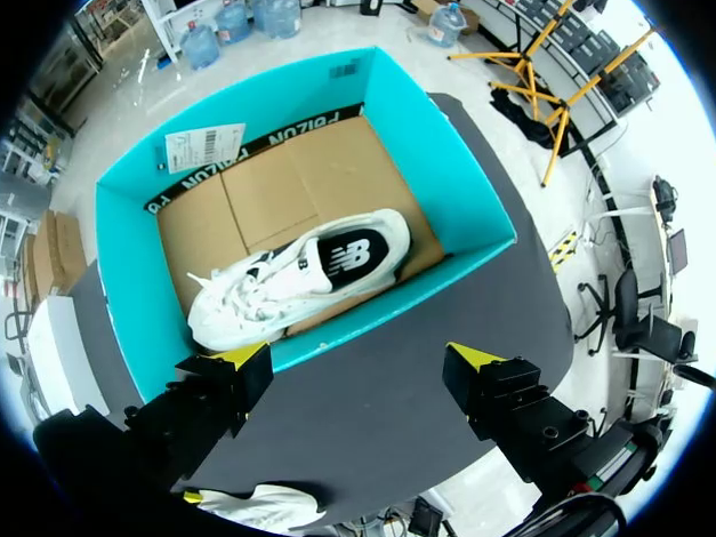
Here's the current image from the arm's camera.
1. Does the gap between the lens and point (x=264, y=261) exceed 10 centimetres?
Yes
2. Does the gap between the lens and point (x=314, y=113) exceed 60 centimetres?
No
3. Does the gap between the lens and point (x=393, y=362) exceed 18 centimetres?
Yes
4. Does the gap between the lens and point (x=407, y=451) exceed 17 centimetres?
Yes
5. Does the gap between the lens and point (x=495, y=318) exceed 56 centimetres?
No
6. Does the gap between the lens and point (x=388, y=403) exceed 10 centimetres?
Yes
